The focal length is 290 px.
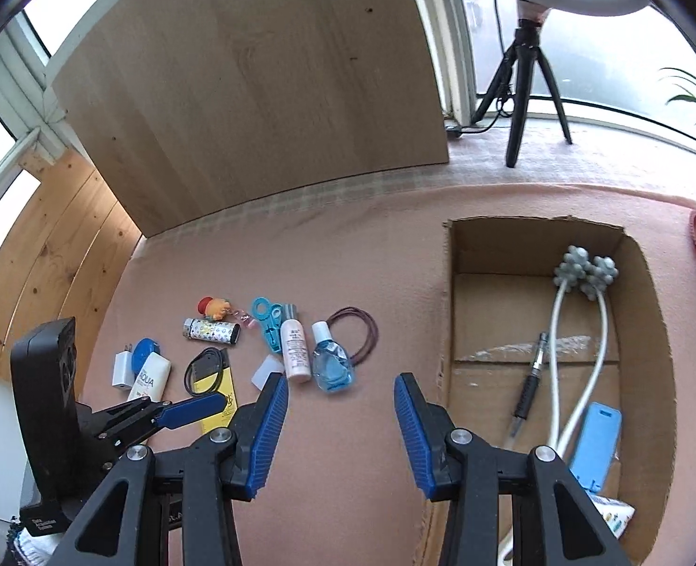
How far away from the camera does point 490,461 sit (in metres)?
0.06

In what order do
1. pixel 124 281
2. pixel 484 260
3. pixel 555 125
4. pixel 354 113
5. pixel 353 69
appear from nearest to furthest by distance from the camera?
pixel 484 260 < pixel 353 69 < pixel 354 113 < pixel 555 125 < pixel 124 281

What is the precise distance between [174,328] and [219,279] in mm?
86

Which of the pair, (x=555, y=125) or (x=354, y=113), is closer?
(x=354, y=113)

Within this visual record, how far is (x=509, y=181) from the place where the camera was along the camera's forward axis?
0.946 feet

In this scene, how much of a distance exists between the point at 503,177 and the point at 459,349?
223 mm

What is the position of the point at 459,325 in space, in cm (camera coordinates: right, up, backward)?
(8.7, -3.2, -21.3)

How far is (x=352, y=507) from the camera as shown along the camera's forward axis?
0.545 feet

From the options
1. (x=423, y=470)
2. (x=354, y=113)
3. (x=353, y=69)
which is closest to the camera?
(x=423, y=470)

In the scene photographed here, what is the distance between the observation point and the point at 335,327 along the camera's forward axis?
252 mm

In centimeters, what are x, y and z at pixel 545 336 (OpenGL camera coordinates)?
(14.5, -3.6, -17.5)

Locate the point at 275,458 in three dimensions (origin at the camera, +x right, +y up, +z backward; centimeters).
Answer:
(-6.0, -14.3, -20.2)

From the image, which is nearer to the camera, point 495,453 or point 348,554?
point 495,453

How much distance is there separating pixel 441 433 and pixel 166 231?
54.4cm

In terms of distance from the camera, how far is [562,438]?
0.439ft

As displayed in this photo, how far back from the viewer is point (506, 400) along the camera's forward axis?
174 millimetres

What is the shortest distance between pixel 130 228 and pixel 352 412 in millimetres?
570

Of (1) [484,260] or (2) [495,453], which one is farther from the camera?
(1) [484,260]

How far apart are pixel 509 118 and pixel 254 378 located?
50.1cm

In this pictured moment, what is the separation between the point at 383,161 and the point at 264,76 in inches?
7.15

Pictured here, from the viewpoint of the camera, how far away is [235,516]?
0.18 metres

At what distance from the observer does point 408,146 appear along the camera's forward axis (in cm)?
32.2

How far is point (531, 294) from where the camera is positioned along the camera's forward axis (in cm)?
20.7
